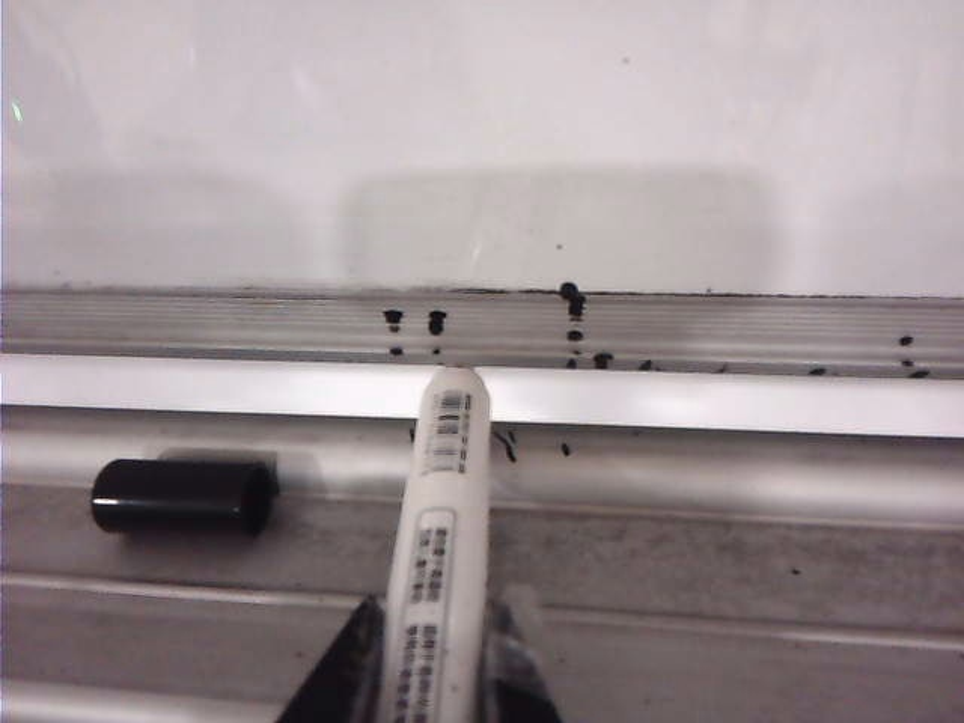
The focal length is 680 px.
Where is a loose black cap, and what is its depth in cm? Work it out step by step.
Position in the image: (186, 494)
Edges: (183, 525), (185, 458)
Apparent span = sqrt((185 - 183)**2 + (525 - 458)**2) = 67 px
Real span ~ 1.3 cm
Distance from the camera = focal length * real span / apparent span = 680 * 1.3 / 67 = 13.2 cm
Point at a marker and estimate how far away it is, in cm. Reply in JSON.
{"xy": [434, 559], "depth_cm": 9.8}
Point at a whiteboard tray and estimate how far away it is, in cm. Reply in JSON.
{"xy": [723, 398], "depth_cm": 14.1}
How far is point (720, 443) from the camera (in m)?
0.144
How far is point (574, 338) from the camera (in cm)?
14.0
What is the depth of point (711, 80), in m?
0.108
